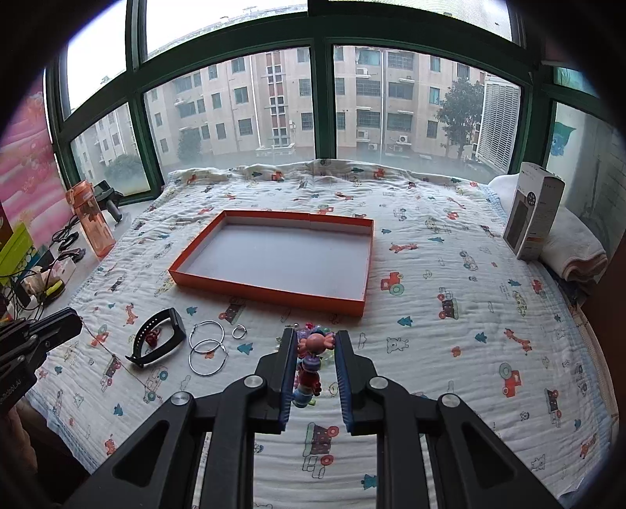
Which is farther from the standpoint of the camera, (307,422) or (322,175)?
(322,175)

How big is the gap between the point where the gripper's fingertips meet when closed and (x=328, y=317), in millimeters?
165

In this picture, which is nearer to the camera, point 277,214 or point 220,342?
point 220,342

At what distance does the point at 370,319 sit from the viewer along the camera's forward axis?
0.286 meters

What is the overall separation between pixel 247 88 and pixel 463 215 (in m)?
0.641

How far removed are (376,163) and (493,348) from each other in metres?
0.558

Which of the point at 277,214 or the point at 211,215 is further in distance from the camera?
the point at 211,215

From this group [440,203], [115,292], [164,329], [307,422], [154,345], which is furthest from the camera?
[440,203]

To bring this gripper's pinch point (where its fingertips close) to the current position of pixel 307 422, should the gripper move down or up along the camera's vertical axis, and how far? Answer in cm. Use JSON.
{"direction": "down", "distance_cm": 10.7}

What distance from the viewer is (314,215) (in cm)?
42.7

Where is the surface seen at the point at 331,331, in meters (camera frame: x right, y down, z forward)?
(0.020, 0.070, 0.274)

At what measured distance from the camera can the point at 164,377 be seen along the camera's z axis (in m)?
0.227

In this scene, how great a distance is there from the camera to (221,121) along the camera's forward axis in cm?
57.3

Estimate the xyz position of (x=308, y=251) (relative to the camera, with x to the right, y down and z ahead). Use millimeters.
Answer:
(-9, -32, 392)

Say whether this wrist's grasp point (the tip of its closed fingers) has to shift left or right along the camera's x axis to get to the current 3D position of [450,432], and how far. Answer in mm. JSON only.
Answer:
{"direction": "right", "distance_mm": 39}

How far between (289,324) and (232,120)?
0.612m

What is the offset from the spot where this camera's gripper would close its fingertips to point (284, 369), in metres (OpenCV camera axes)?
(-0.013, 0.001, -0.044)

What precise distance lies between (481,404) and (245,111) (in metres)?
0.791

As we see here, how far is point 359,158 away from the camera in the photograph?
61.4cm

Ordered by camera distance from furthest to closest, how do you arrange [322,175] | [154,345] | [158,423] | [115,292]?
[322,175]
[115,292]
[154,345]
[158,423]

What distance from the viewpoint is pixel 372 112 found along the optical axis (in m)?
0.522

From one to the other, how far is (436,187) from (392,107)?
9.69 inches

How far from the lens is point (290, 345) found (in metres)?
0.104

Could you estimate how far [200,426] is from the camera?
0.204 feet

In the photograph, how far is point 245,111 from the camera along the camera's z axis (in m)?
0.550

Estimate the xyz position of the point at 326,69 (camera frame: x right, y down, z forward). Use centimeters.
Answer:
(2.8, -49.0, 43.1)
